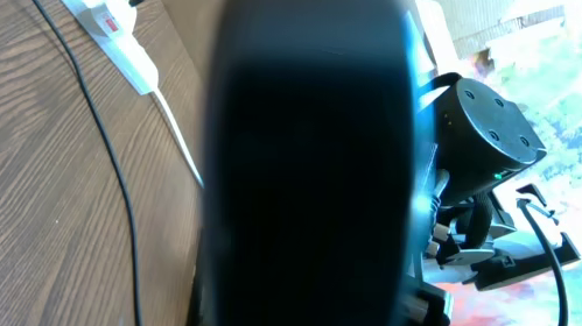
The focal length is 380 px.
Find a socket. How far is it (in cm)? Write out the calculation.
Location: (100, 9)
Endpoints: (90, 34), (128, 3)
Size in the image = √((128 - 90)² + (34 - 3)²) = 49 px
Physical size ≈ 6.3 cm
Depth = focal length × physical size / size in the image = 380 × 6.3 / 49 = 48.9 cm
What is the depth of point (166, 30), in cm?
78.3
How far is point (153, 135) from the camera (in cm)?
56.5
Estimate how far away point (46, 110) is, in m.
0.363
